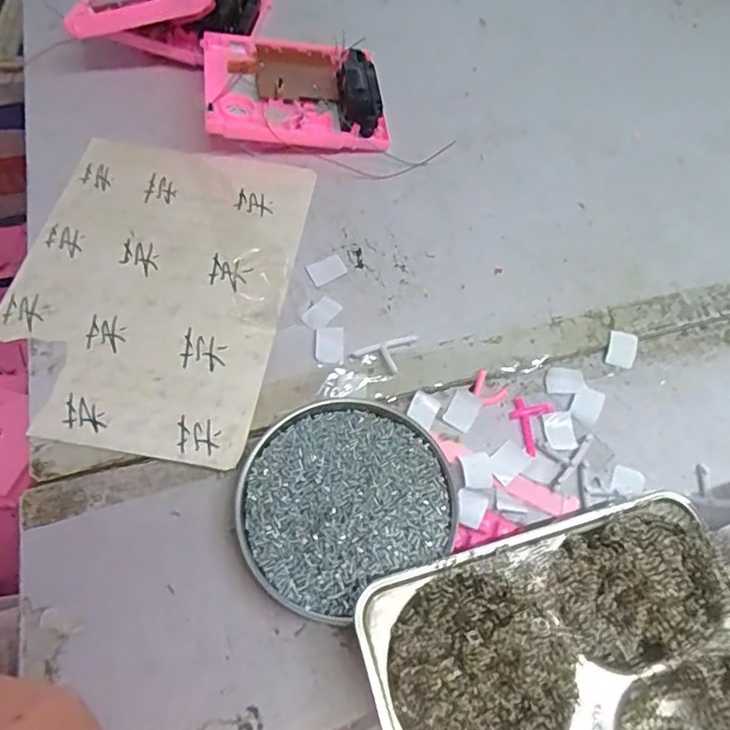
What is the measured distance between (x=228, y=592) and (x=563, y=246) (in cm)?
36.8

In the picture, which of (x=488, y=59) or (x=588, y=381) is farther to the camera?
(x=488, y=59)

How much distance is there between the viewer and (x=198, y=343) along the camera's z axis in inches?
16.70

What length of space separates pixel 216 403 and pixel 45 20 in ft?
1.636

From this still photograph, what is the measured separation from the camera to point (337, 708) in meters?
0.336

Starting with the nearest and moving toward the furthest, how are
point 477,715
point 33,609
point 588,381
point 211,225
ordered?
point 477,715 → point 33,609 → point 588,381 → point 211,225

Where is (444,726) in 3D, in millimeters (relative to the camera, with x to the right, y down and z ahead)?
(40, 186, 302)

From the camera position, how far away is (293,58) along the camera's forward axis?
0.544 meters

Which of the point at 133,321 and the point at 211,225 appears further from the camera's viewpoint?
the point at 211,225

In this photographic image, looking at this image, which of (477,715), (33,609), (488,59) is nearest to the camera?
(477,715)

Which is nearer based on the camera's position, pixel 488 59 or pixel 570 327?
pixel 570 327

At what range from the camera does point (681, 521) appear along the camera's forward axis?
1.150 ft

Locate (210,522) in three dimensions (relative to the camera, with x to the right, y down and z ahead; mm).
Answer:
(-100, 102, 376)

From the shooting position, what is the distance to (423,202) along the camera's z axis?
499 mm

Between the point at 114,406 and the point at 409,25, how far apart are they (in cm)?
49.8

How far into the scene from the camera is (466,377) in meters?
0.426

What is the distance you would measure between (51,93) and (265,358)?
37.2 centimetres

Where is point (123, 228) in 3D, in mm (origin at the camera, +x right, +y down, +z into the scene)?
(-201, -114, 474)

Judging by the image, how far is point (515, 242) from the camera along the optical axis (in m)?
0.483

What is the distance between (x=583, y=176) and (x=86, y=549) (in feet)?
1.638

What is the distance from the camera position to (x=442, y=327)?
439mm

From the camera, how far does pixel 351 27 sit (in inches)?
22.46

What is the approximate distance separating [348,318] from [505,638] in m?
0.238
